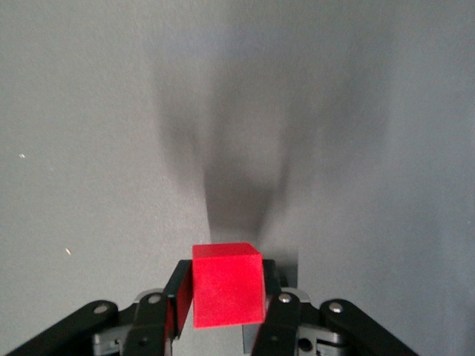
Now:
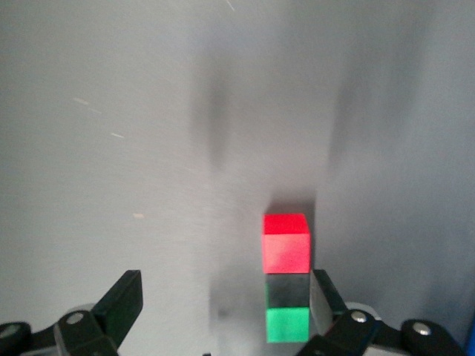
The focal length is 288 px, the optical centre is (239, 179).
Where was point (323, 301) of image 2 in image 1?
on the gripper
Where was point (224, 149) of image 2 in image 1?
[163, 160]
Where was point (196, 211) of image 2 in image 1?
[140, 238]
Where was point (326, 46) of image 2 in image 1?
[269, 22]
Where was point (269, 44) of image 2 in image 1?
[198, 27]
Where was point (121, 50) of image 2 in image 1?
[14, 51]
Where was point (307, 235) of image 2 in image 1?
moved
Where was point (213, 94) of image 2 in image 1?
[139, 95]
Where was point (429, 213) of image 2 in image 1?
[416, 209]
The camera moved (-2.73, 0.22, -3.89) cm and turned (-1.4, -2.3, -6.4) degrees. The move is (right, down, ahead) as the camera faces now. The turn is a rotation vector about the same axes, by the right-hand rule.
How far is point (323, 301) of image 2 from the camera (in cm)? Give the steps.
In image 1: it moves with the camera, so can't triangulate
Estimated depth: about 12.1 cm
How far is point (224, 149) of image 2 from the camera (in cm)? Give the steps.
In image 1: (163, 160)
Lens distortion: small
Without the rotation = (163, 160) rotated by (1.4, 2.3, 6.4) degrees = (178, 145)
Parallax in x = 178 - 224 = -46 px
Pixels from centre = 178 - 239 = -61 px
Depth = (focal length * move right - pixels from centre * move ahead) / parallax = (288 * (-2.73) - (-61) * (-3.89)) / (-46) = (-786.24 - 237.29) / (-46) = -1023.53 / (-46) = 22.3 cm
